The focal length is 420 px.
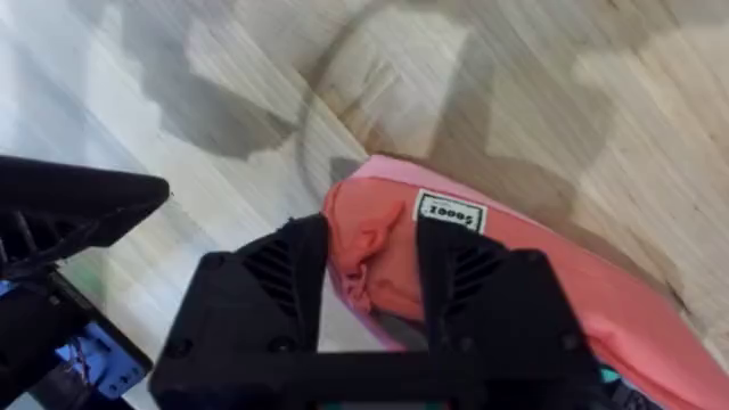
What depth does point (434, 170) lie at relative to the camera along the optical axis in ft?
0.83

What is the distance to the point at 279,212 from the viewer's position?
28.9 centimetres

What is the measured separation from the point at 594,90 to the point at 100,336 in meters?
0.42

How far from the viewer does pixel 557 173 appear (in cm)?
23.7

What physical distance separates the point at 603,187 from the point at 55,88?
0.36 m

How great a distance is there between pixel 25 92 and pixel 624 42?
1.263 ft

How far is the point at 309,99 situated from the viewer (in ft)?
0.83

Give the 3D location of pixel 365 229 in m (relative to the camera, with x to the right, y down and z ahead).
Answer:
(-0.002, 0.015, 0.202)

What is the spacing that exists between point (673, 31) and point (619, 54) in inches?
0.96

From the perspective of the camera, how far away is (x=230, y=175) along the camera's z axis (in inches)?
11.29

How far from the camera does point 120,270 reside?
0.34 meters

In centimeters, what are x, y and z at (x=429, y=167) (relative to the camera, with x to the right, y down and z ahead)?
(3.7, -1.9, 25.2)

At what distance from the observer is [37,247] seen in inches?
5.65

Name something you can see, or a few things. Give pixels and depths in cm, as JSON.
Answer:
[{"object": "bag", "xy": [592, 289], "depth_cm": 20.9}]

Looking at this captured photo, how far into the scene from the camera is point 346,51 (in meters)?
0.24

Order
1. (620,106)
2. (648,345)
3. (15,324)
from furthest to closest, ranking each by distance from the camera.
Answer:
(15,324) > (620,106) > (648,345)

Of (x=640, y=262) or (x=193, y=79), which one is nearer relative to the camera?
(x=640, y=262)

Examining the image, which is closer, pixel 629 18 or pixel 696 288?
pixel 629 18
